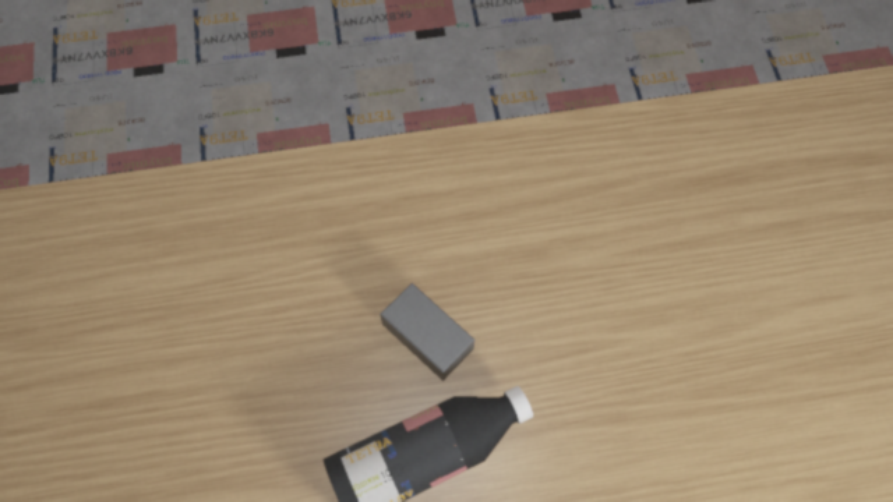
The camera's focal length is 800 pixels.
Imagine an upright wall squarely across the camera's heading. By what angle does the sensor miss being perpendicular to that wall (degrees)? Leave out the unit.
22
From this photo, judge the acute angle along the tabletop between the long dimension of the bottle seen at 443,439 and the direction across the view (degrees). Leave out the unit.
26
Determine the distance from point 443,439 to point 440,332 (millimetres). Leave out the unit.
102
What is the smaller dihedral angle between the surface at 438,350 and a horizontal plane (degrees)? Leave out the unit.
0
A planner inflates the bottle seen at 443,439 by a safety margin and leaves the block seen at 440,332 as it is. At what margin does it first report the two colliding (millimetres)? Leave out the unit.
23
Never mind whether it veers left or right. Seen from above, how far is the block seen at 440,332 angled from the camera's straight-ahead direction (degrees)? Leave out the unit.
47
